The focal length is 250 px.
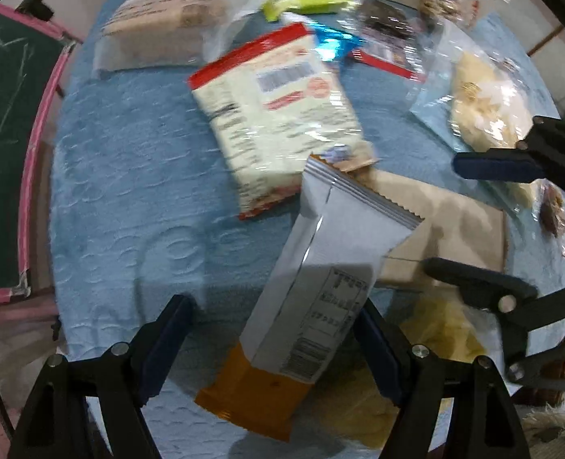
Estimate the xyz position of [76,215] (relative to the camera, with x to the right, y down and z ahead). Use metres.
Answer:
(-0.121, -0.009, 0.110)

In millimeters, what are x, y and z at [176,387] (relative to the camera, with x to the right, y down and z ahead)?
(-56, 86, 107)

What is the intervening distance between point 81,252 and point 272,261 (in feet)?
0.362

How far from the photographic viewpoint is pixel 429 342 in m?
0.090

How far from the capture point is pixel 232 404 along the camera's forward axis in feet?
0.274

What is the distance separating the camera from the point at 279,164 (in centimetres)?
10.6

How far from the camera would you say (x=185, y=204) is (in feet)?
0.381

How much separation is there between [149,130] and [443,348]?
0.617 feet

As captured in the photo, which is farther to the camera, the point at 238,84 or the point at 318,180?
the point at 238,84

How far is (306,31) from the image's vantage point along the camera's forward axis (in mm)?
96

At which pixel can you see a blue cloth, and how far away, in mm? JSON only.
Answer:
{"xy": [127, 187], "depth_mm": 114}

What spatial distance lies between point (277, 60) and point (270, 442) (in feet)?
0.676

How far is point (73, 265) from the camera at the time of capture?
107 millimetres

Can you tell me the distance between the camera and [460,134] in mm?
125

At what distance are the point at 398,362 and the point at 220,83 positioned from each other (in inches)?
5.32

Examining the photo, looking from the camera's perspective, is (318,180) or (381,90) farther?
(381,90)

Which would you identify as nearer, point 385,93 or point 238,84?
point 238,84

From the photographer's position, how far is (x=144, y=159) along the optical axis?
11.6cm
